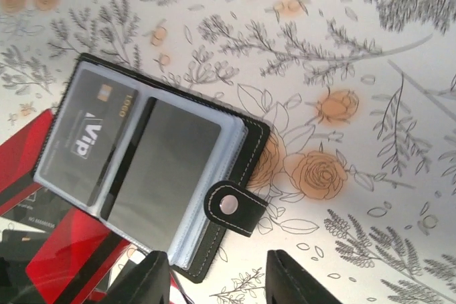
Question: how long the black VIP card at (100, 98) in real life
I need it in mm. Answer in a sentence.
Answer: The length of the black VIP card at (100, 98) is about 87 mm.

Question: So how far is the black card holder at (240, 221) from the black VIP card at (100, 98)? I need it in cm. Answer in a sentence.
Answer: Measured in 3D, the distance from the black card holder at (240, 221) to the black VIP card at (100, 98) is 13.0 cm.

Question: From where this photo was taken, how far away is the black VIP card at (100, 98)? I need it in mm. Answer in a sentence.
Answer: The black VIP card at (100, 98) appears at a camera distance of 199 mm.

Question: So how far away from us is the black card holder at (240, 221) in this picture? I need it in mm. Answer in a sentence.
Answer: The camera sees the black card holder at (240, 221) at a depth of 147 mm.

